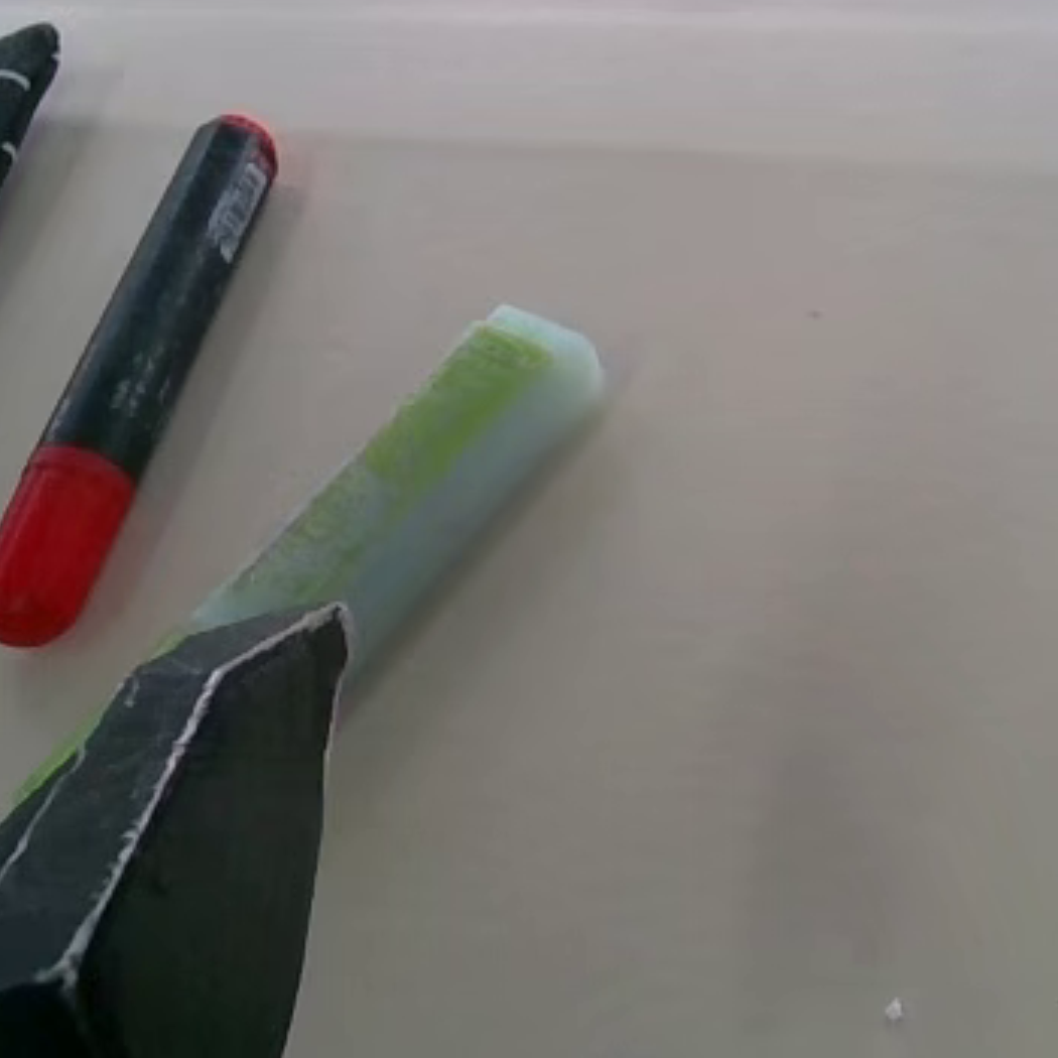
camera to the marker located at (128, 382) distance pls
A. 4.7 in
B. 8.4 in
B
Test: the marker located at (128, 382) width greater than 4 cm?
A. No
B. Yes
A
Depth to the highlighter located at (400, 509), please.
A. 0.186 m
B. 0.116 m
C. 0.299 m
A
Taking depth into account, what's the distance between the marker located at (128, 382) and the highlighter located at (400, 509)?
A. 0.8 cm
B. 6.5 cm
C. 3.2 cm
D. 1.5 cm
B
